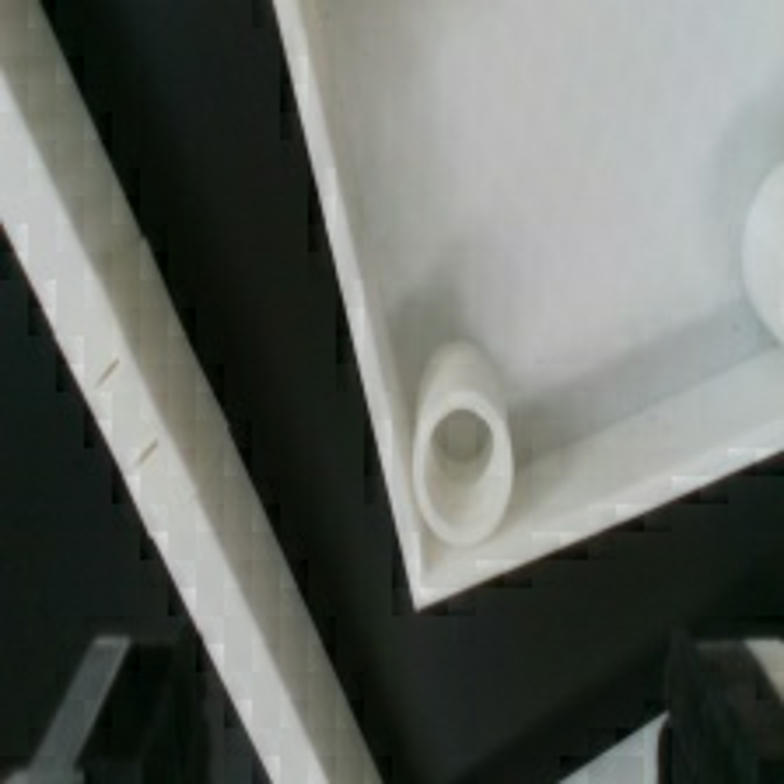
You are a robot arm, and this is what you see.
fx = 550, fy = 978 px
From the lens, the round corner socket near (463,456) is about 20 centimetres away.
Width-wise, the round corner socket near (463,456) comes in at 3 centimetres.
